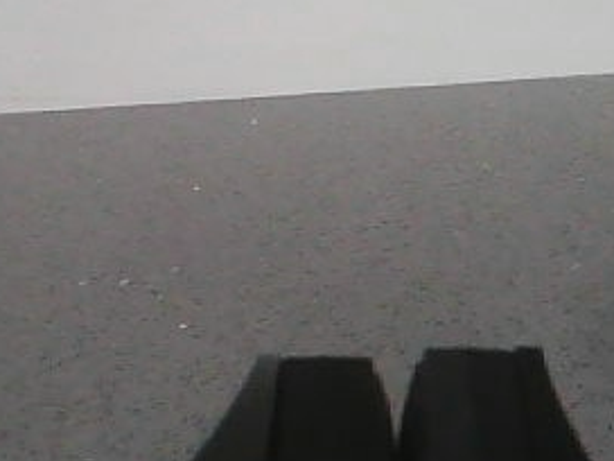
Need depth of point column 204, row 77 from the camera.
About 0.718 meters from the camera.
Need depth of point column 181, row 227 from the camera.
About 0.530 meters from the camera.
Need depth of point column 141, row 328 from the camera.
About 0.437 meters from the camera.
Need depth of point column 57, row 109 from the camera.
About 0.730 meters from the camera.
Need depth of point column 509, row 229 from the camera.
About 0.489 meters from the camera.
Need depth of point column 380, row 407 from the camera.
About 0.102 meters from the camera.
